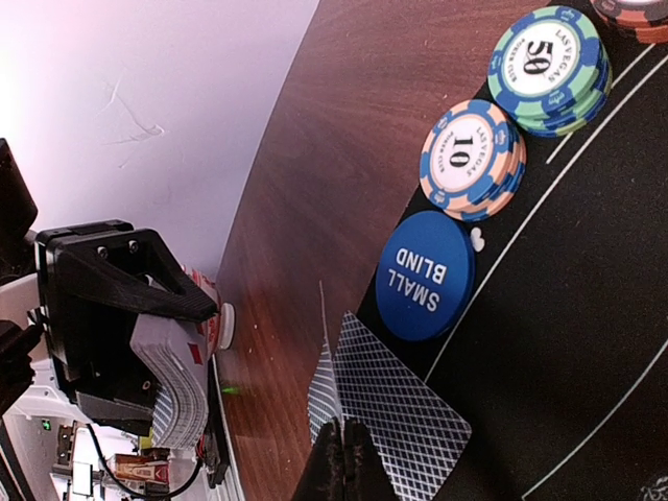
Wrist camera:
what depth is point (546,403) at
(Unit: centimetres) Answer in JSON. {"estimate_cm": 7.6}
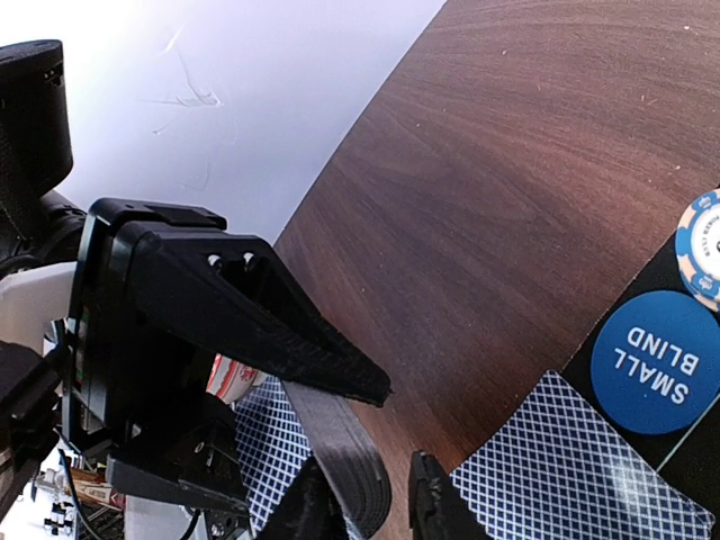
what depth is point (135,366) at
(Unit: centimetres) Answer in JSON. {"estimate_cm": 10.9}
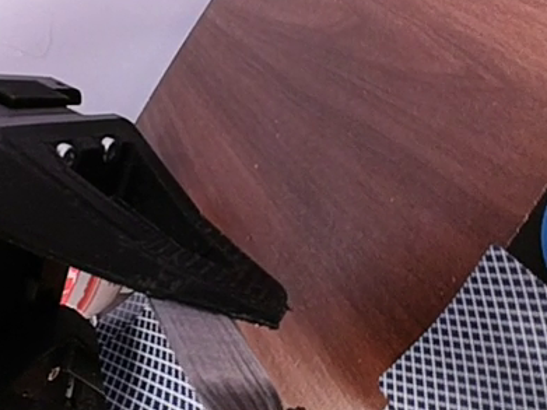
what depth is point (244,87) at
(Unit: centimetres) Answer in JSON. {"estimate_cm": 28.3}
